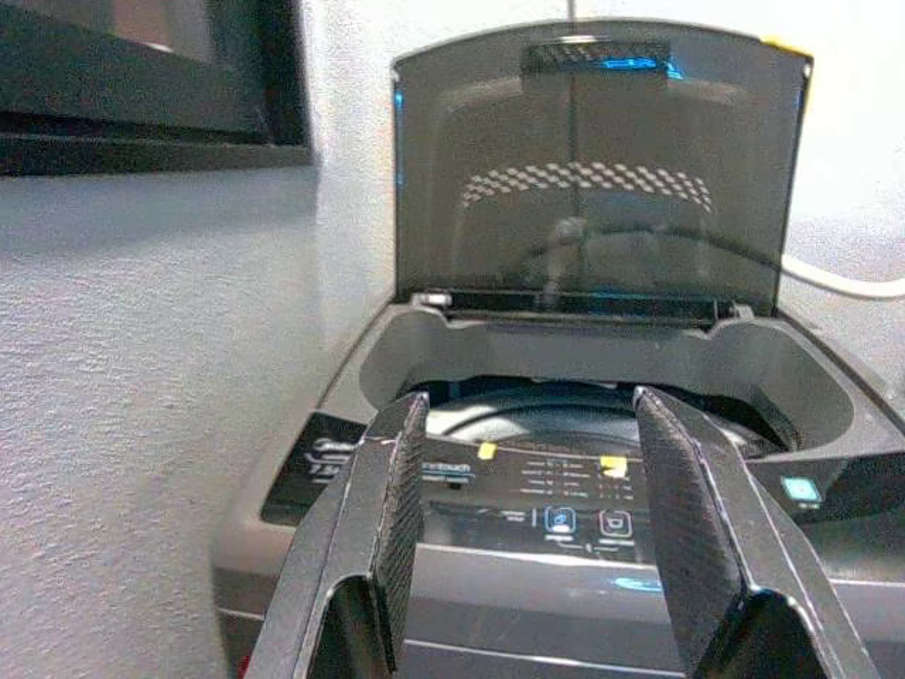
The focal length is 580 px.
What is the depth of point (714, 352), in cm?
59.3
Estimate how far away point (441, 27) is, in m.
0.686
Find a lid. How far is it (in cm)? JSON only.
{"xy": [604, 159], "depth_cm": 59.4}
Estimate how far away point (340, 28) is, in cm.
69.5
